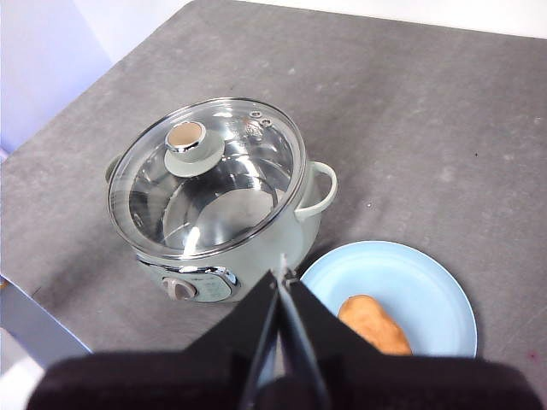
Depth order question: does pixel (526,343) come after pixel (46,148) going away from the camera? no
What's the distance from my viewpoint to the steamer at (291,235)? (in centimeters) approx. 43.3 centimeters
